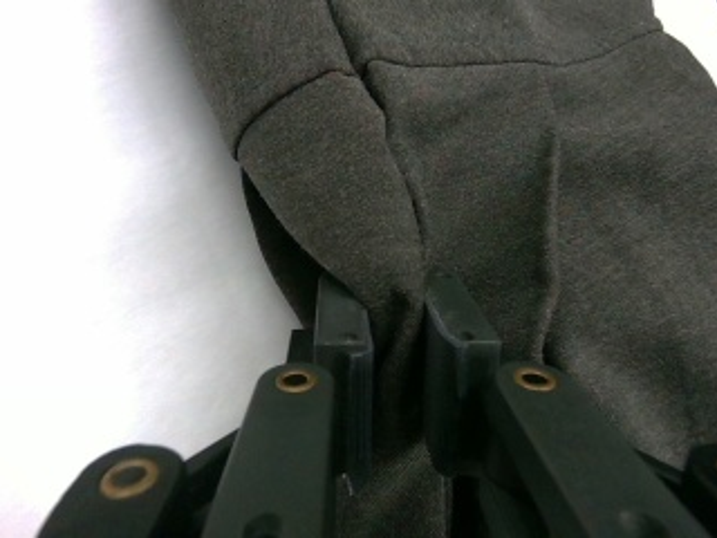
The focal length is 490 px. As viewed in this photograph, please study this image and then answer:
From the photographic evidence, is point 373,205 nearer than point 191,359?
Yes

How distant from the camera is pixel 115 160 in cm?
14.8

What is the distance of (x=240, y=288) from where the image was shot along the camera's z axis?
0.511ft

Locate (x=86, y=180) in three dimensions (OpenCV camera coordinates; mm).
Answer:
(-81, -26, 142)

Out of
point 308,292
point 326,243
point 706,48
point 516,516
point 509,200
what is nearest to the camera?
point 516,516

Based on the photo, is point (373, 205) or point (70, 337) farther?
point (70, 337)

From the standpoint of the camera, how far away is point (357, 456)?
3.25 inches

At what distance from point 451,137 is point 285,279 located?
7.4cm

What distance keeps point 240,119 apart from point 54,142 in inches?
2.76

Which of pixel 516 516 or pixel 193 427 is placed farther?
pixel 193 427

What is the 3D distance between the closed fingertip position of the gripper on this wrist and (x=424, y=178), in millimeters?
50

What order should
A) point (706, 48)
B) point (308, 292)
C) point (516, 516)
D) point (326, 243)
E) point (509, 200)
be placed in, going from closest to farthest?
point (516, 516)
point (326, 243)
point (308, 292)
point (509, 200)
point (706, 48)

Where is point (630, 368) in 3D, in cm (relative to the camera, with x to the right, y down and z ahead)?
(8.5, 3.1, 15.3)

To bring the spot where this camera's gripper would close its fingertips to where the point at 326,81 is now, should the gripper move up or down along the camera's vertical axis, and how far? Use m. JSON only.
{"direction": "up", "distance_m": 0.050}

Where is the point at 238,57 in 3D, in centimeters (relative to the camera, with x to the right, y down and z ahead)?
(-2.8, -4.9, 11.3)

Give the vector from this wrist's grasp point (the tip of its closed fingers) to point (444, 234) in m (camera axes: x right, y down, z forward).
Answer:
(0.019, -0.018, 0.031)

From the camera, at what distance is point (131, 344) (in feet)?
0.447

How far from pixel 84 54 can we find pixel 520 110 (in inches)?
5.71

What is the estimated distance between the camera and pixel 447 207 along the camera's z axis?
5.80 inches

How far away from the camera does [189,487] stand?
60mm

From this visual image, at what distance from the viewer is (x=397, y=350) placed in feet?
0.309

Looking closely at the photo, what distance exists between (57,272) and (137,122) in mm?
55

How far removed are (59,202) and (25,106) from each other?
0.104 feet

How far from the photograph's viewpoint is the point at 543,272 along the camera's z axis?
0.475 ft

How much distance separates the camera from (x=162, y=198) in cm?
15.2

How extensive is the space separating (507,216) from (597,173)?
0.044 metres

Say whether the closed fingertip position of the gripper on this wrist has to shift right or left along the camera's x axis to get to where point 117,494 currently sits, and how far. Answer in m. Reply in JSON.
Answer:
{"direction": "left", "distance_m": 0.033}
